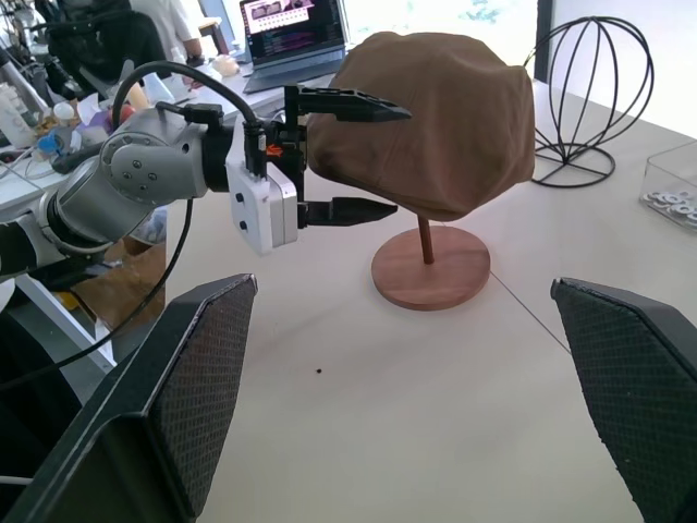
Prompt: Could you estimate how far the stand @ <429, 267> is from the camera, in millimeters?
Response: 524

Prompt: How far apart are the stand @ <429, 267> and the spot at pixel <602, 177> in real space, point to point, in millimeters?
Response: 305

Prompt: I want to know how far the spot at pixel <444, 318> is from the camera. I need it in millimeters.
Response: 467

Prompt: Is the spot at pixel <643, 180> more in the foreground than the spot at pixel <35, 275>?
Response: no

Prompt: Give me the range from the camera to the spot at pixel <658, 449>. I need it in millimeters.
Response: 69

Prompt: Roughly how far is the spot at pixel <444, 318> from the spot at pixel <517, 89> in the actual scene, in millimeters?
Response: 238

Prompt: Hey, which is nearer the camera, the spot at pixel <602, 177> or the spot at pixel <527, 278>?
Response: spot at pixel <527, 278>

